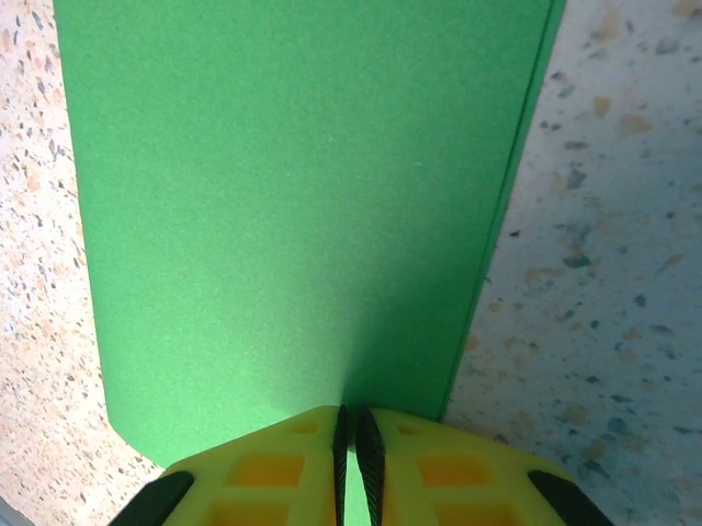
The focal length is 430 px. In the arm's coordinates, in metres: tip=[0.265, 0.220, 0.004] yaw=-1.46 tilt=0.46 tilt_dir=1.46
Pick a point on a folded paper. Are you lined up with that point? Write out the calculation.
Folded paper: pixel (297, 209)
Spot straight below the gripper: (358, 426)
Error right in the image ≈ -0.011 m
Error up in the image ≈ 0.046 m
Image right, in the arm's axes = (cos(yaw), sin(yaw)) = (cos(-1.46), sin(-1.46)) = (0.111, -0.994)
Image up, in the arm's axes = (-sin(yaw), cos(yaw)) = (0.994, 0.111)
Move = error right × image right + error up × image up = -0.011 × (0.111, -0.994) + 0.046 × (0.994, 0.111) = (0.045, 0.016) m
Goal = tip + move = (0.265, 0.220) + (0.045, 0.016) = (0.310, 0.236) m
Distance to move = √(0.045² + 0.016²) = 0.048 m
Lined up (within 0.02 m)? 0.048 ≥ 0.02, so no
